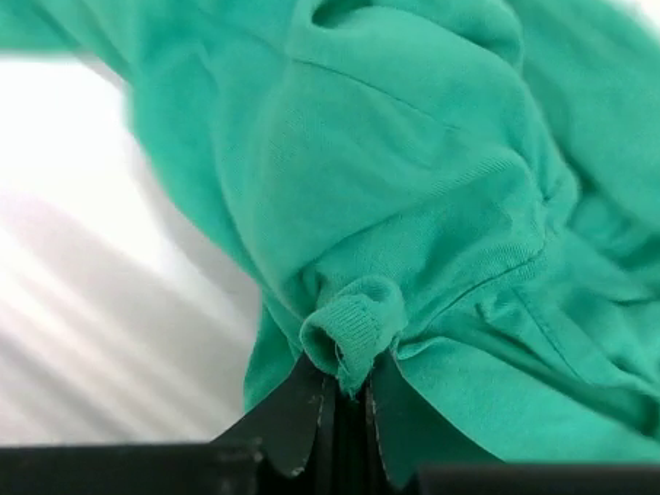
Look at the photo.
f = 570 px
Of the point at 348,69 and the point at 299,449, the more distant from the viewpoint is the point at 348,69.
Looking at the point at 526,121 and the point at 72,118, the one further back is the point at 72,118.
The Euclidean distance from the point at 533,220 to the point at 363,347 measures 9 cm.
